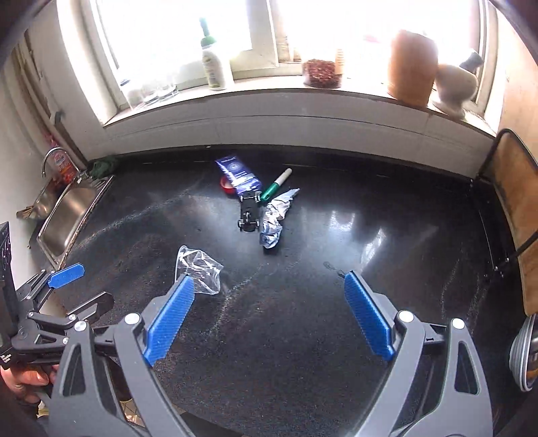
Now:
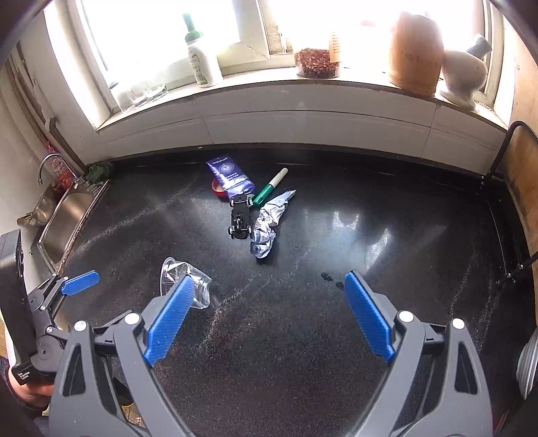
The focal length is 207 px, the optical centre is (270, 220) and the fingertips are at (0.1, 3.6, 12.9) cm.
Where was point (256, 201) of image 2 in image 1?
[263, 198]
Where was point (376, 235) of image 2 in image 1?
[374, 232]
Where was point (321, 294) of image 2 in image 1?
[323, 281]
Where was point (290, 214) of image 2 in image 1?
[294, 210]
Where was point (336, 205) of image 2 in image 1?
[337, 203]
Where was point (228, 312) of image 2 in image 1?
[237, 298]
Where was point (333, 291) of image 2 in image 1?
[335, 279]
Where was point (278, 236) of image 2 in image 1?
[284, 229]
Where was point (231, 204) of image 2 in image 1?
[240, 200]
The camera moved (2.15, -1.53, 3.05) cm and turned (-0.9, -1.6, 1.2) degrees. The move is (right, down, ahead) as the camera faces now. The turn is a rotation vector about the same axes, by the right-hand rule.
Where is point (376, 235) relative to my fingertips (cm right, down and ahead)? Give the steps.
In image 1: (374, 232)
Lens distortion: too large to triangulate
Depth: about 29.6 cm
Right of the camera: about 16.8 cm
Down from the camera: about 2.4 cm
From the fingertips = (right, down, depth) - fingertips = (16.8, 2.4, 29.6) - (0.1, 3.6, 12.9) = (16.7, -1.2, 16.7) cm
Between the fingers? no
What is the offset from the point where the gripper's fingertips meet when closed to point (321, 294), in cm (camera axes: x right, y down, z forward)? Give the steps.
In image 1: (323, 281)
Lens distortion: too large to triangulate
Depth: about 26.4 cm
Right of the camera: about 6.9 cm
Down from the camera: about 10.1 cm
From the fingertips = (right, down, depth) - fingertips = (6.9, 10.1, 26.4) - (0.1, 3.6, 12.9) = (6.8, 6.5, 13.5) cm
Between the fingers? no
